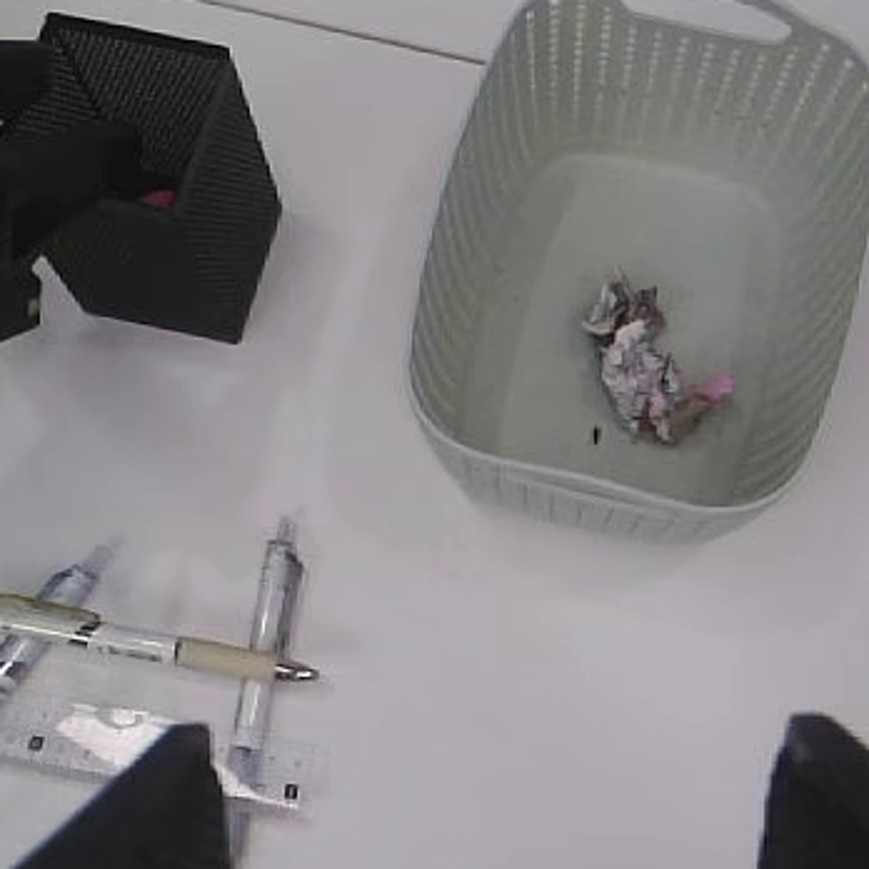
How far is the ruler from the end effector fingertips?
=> The fingertips are 0.397 meters from the ruler.
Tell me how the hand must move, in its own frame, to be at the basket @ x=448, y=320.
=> Move the gripper 0.009 meters to the left, 0.064 meters down and 0.374 meters forward.
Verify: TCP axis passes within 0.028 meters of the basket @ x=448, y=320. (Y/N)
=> N
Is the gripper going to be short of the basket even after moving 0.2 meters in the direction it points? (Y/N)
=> Y
